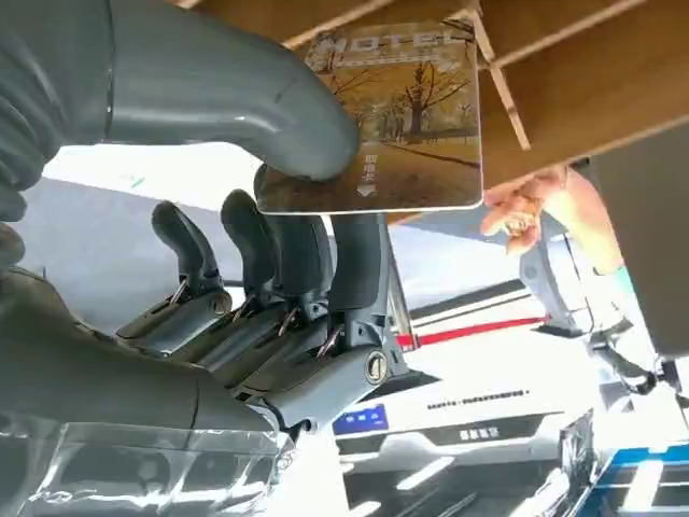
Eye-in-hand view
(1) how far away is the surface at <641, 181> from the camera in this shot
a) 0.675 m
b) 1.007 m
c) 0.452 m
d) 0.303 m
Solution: d
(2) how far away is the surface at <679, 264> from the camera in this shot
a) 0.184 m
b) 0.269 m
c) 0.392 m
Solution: b
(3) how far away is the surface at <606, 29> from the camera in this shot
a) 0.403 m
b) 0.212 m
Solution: b
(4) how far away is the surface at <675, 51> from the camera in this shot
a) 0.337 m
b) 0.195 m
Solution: b
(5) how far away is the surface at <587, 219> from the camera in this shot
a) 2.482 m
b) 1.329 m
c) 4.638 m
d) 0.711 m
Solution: d
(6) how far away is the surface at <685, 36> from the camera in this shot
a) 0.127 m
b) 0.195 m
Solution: b
